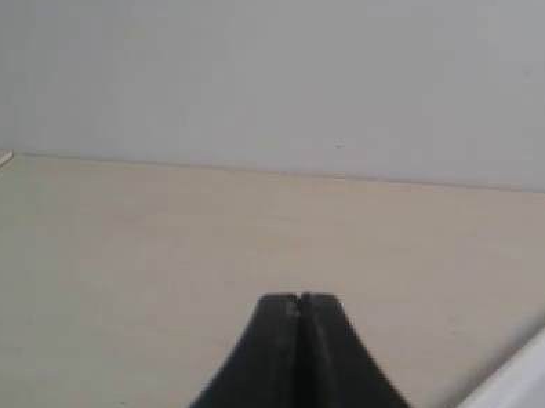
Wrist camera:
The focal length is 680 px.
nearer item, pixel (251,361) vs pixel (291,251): pixel (251,361)
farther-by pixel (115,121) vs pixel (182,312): 0.205 m
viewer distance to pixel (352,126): 0.651 m
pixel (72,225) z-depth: 0.597 m
